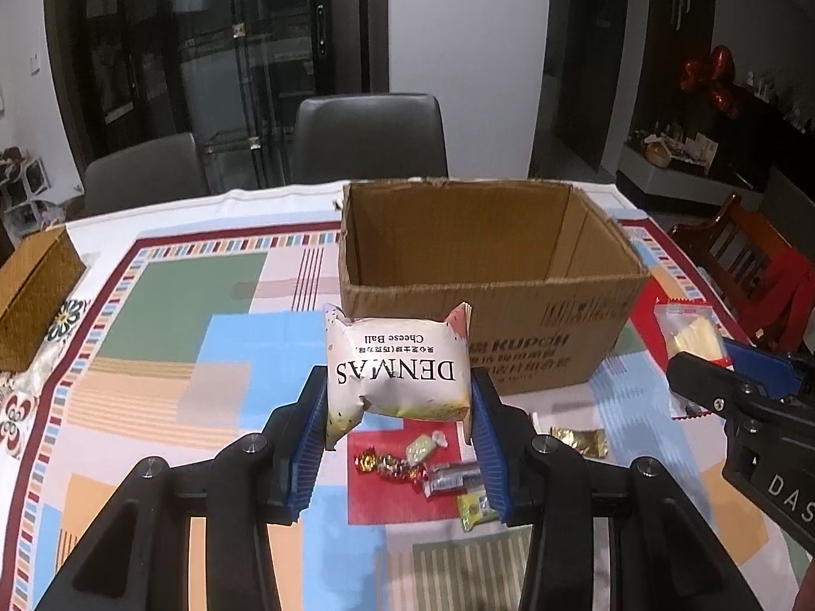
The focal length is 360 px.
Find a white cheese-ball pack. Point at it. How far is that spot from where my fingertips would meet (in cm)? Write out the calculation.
Where the fingertips would meet: pixel (397, 378), depth ≈ 13.1 cm
White cheese-ball pack: pixel (397, 369), depth ≈ 9.8 cm
Forward = object depth - fingertip depth = 9.8 - 13.1 = -3.3 cm
Right of the fingertips ≈ 0.0 cm
Down from the fingertips ≈ -1.1 cm
Total distance = √(forward² + right² + down²) = √((-3.3)² + 0.0² + (-1.1)²) = 3.5 cm
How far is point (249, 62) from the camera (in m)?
1.16
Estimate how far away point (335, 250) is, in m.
0.50
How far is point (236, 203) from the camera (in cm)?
61.7
